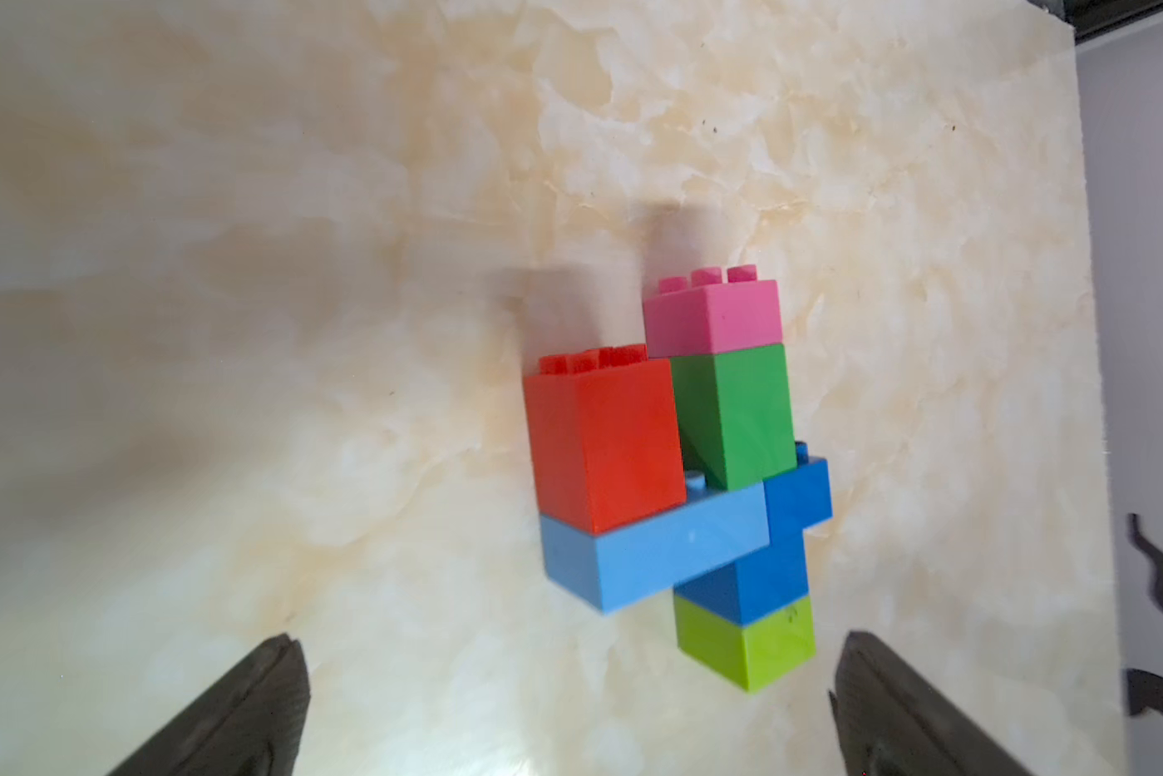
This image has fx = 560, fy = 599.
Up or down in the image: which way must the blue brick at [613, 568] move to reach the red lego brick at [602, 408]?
Up

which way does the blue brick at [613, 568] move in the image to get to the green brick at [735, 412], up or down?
Up

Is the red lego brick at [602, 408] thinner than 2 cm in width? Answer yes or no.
No

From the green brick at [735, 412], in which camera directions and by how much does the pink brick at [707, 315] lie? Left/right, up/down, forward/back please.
1.0 cm left, 2.8 cm up, 0.4 cm back

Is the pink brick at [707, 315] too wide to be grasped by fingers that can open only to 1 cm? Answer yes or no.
Yes

